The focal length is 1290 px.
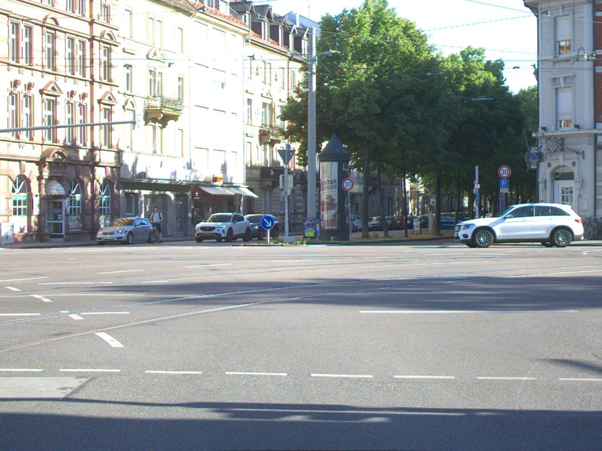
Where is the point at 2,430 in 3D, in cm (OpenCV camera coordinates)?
(-187, 128, 810)

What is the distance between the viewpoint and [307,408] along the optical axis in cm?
918

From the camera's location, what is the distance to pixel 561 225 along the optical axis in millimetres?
46245

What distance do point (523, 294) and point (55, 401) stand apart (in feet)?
39.1

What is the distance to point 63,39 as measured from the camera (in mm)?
69530

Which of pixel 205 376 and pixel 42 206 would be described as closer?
pixel 205 376

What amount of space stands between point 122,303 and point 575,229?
101ft

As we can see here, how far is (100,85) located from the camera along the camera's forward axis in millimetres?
73152

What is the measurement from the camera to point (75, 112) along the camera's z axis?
70361mm

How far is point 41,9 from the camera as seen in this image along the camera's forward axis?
66755 millimetres

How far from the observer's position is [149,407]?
9.28 metres

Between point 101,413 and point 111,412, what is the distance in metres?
0.13

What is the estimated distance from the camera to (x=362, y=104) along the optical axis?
2608 inches

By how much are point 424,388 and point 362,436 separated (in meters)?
2.16

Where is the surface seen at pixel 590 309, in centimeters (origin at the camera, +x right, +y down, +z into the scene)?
(398, 115, 1770)

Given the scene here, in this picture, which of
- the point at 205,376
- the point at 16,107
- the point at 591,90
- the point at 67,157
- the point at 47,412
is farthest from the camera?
the point at 67,157

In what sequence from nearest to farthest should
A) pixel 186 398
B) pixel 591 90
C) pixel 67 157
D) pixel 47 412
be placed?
pixel 47 412 < pixel 186 398 < pixel 591 90 < pixel 67 157

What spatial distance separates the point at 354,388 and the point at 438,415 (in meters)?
1.30

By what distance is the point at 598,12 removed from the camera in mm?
57317

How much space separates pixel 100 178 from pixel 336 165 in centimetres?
1534

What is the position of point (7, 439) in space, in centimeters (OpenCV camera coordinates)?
(-180, 130, 792)

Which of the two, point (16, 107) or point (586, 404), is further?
point (16, 107)

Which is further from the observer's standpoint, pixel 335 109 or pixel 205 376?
pixel 335 109
